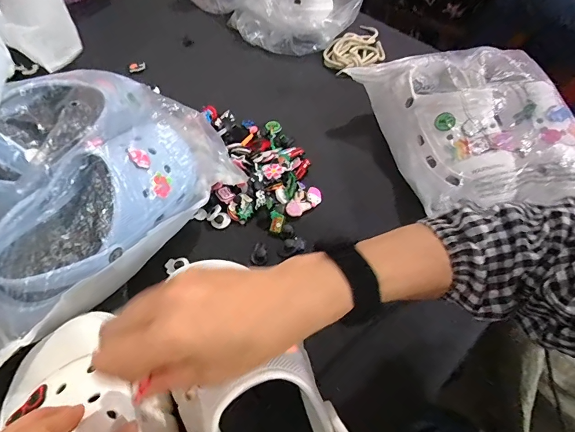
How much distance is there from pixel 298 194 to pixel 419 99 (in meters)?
0.207

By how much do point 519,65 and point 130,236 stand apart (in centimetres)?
55.1

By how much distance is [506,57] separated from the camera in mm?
532

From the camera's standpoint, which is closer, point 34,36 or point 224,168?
point 224,168

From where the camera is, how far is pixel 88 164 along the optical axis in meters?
0.348

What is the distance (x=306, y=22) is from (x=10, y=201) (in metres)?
0.561

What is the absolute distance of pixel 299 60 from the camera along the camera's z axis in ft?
2.321

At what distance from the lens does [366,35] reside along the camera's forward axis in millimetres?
746

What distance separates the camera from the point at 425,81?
505mm

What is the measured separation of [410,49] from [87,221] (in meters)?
0.737

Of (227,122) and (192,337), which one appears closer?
(192,337)

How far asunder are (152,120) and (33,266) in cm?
19.6

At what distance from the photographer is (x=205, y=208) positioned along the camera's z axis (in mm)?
493

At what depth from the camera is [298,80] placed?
2.233ft

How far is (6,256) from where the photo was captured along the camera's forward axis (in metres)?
0.301

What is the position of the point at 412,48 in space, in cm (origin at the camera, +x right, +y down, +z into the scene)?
(26.9, -35.8, 80.1)

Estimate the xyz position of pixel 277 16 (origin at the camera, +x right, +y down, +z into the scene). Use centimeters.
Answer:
(-1.8, -37.3, 71.1)

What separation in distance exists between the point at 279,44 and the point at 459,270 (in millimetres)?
589

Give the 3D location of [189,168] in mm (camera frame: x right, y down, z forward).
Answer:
(-111, -55, 438)

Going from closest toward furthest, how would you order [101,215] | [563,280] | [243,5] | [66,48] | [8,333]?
1. [563,280]
2. [8,333]
3. [101,215]
4. [66,48]
5. [243,5]

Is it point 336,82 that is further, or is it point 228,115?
point 336,82

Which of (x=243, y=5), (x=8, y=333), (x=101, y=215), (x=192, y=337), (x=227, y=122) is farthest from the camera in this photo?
(x=243, y=5)

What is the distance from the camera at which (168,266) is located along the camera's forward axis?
0.448 meters
